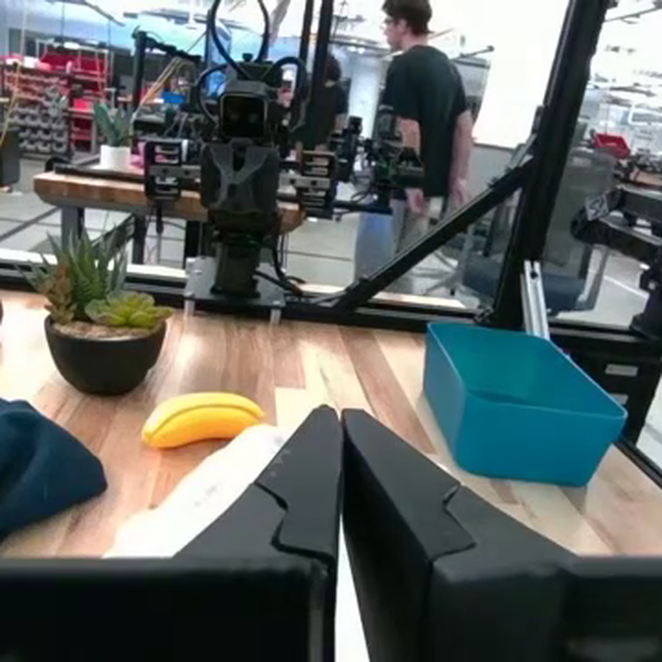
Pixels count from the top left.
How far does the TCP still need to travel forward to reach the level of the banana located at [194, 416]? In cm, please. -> Approximately 30.8 cm.
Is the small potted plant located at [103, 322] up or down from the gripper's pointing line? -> Down.
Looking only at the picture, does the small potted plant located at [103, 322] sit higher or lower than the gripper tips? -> Higher.
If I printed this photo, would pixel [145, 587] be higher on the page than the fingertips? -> No.
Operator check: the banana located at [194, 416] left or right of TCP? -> Left.
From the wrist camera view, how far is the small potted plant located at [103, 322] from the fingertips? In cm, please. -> Approximately 43.6 cm.
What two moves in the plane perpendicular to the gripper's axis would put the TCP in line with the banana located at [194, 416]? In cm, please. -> 8.7 cm left, then 15.5 cm down.
